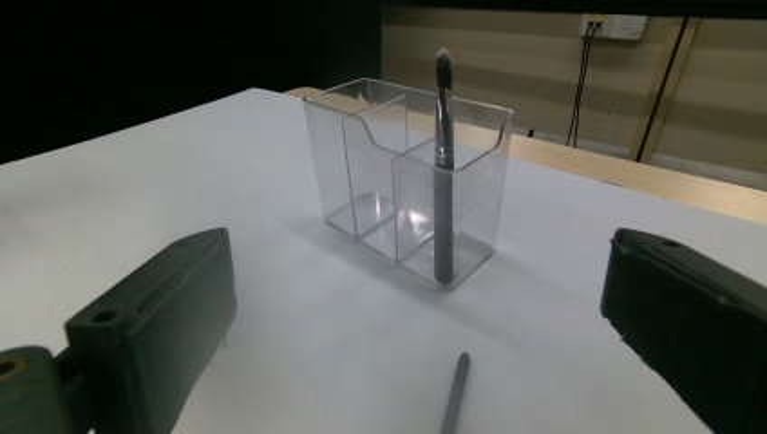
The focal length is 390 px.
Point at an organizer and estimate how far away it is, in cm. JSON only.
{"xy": [366, 183], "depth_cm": 25.0}
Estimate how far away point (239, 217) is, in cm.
32.9
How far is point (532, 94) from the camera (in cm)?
139.0
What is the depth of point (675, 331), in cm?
6.9
